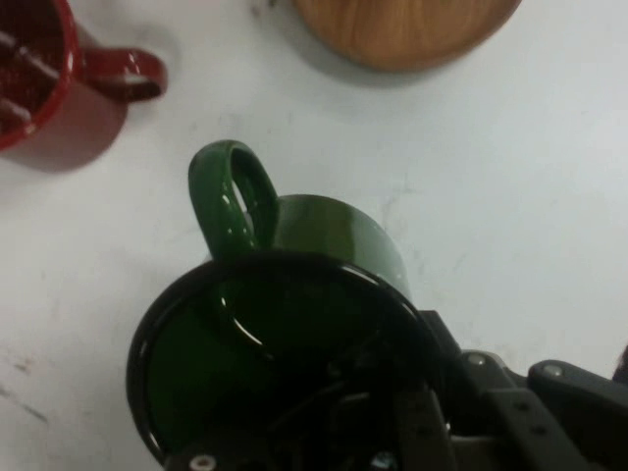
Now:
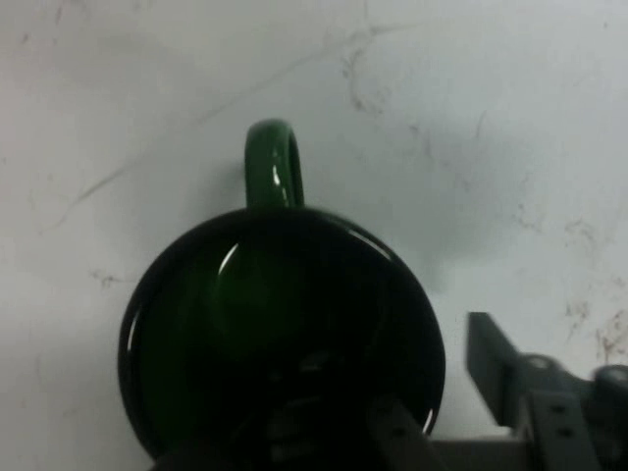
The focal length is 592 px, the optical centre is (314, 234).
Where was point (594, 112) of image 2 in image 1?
[528, 273]
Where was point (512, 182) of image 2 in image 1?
[467, 301]
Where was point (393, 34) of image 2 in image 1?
[418, 188]
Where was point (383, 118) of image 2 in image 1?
[397, 235]
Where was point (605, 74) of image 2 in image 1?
[540, 252]
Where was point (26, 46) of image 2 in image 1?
[195, 124]
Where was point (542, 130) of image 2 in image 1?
[493, 274]
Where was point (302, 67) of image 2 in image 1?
[358, 189]
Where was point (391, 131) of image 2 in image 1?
[400, 245]
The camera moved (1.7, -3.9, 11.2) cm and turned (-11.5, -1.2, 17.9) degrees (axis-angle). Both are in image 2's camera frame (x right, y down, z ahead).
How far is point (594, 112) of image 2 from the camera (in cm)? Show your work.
Match in image 1: (528, 273)
Lens distortion: small
With the camera's turn undone = (528, 273) rotated by (11.5, 1.2, -17.9) degrees = (529, 84)
Shift in x = 529 - 594 = -65 px
Pixels from centre = 529 - 314 = 215 px
Depth = (focal length × move right - pixels from centre × move ahead) / shift = (592 × 1.7 - 215 × 11.2) / (-65) = (1006.4 - 2408) / (-65) = -1401.6 / (-65) = 21.6 cm
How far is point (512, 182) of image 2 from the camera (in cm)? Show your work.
Match in image 1: (467, 301)
Lens distortion: small
With the camera's turn undone = (467, 301) rotated by (11.5, 1.2, -17.9) degrees = (476, 131)
Shift in y = 131 - 182 = -51 px
Pixels from centre = 131 - 234 = -103 px
Depth = (focal length × move down - pixels from centre × move ahead) / shift = (592 × (-3.9) - (-103) × 11.2) / (-51) = (-2308.8 - (-1153.6)) / (-51) = -1155.2 / (-51) = 22.7 cm
